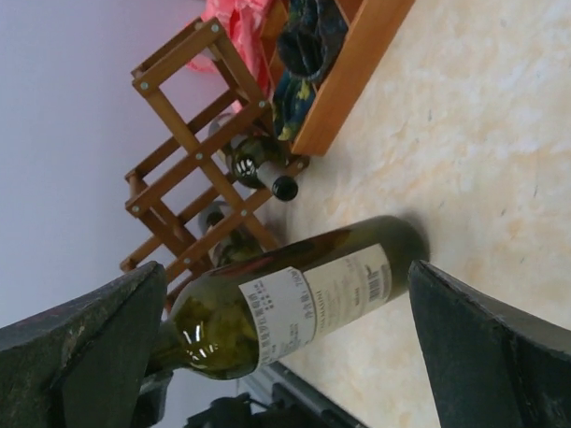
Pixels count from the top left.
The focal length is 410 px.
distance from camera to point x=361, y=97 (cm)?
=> 46.3 centimeters, roughly.
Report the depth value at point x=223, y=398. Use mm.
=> The depth is 531 millimeters.
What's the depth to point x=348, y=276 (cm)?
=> Somewhere near 29.7 centimeters.
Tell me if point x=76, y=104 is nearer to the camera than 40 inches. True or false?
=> true
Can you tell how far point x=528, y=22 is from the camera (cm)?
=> Approximately 27.1 centimeters.
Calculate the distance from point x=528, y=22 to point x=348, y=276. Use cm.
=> Roughly 21.8 centimeters.
